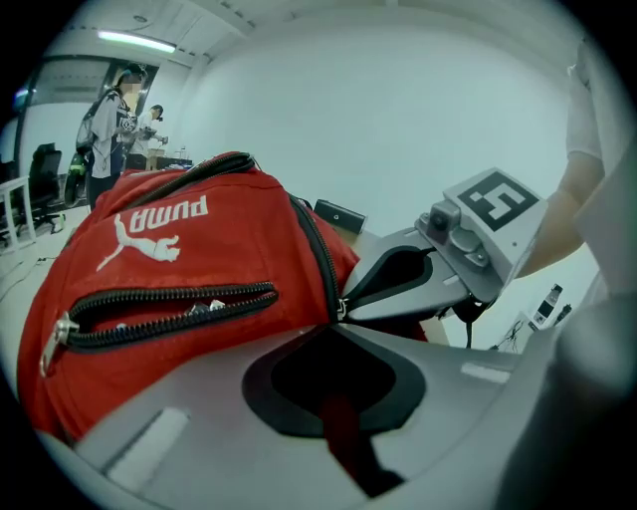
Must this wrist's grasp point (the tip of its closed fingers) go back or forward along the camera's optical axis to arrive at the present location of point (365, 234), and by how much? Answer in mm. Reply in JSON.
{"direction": "forward", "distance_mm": 620}

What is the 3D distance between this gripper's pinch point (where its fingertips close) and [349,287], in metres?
0.040

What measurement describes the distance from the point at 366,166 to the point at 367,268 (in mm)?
802

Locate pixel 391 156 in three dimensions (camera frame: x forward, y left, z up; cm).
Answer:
(67.0, -37.2, 51.3)

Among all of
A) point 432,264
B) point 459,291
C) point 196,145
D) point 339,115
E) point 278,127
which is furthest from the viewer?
point 196,145

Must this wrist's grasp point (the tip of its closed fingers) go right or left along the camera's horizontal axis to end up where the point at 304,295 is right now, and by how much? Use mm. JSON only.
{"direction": "left", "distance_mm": 22}

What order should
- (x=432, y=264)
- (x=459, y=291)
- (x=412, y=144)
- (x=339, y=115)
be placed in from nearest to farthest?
(x=459, y=291), (x=432, y=264), (x=412, y=144), (x=339, y=115)

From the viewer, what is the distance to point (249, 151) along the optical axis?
103.4 cm

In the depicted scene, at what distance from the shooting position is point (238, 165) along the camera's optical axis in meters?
0.138

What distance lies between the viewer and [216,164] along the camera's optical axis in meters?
0.124

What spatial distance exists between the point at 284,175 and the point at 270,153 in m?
0.232

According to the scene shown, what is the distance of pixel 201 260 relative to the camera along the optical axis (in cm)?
8.1

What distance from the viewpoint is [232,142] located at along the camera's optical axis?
1.091 meters

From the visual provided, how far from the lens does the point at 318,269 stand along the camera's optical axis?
12.9 cm

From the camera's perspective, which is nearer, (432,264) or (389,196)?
(432,264)

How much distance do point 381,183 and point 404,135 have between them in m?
0.295

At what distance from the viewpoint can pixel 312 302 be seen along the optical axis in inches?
4.81

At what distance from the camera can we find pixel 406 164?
0.652 meters

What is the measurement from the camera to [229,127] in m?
1.068

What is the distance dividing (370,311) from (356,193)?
0.806 m

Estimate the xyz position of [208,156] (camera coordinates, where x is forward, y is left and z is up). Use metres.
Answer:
(1.285, 1.272, 1.098)

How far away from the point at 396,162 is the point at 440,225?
0.775 metres

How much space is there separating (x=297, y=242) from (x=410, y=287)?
4.04 inches

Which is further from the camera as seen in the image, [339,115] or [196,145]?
[196,145]

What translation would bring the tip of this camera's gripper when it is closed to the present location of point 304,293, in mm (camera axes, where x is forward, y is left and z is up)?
(11, 22, 21)

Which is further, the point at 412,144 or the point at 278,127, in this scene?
the point at 278,127

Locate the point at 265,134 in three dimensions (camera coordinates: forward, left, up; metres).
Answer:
(0.936, 0.429, 0.914)
